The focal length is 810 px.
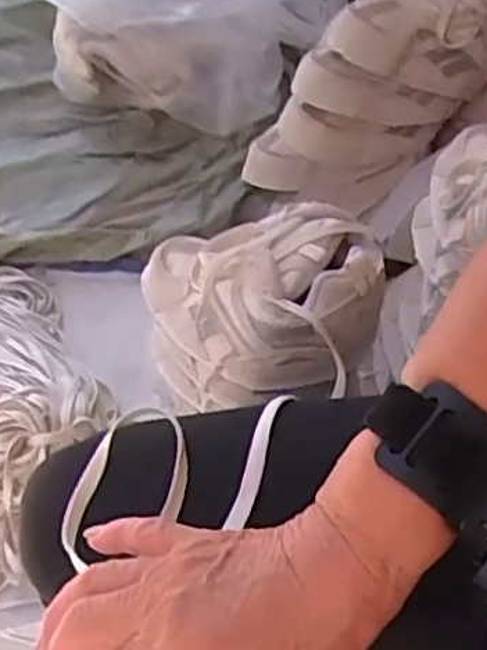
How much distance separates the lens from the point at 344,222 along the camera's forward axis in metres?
0.596

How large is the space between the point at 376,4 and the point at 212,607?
69.8 centimetres

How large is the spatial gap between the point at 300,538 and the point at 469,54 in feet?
2.293

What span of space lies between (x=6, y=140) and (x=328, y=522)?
3.214 ft

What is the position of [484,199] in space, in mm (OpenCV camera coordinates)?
(171, -87, 576)

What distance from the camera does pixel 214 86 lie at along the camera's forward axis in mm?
1067

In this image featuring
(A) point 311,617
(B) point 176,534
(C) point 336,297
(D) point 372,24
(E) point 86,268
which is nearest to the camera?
(A) point 311,617

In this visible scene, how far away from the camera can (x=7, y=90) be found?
1.163 metres

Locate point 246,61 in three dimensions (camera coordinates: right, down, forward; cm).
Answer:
(0.8, -31.4, 105.8)

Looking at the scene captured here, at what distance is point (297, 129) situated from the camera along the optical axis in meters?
0.836

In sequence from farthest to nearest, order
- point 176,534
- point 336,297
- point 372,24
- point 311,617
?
point 372,24, point 336,297, point 176,534, point 311,617

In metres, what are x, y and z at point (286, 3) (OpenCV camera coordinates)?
(0.058, -0.388, 1.072)

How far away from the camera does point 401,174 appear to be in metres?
0.909

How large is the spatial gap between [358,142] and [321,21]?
0.318 metres

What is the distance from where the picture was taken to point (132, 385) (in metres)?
0.956

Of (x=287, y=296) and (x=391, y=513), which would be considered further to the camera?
(x=287, y=296)

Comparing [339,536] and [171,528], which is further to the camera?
[171,528]

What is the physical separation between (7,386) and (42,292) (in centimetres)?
17.9

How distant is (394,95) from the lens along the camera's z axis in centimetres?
82.9

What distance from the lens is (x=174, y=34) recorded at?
103.4 cm

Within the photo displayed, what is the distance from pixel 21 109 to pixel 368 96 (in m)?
0.536

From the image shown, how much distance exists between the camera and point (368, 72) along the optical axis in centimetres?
80.9

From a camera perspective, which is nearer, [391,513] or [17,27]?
[391,513]
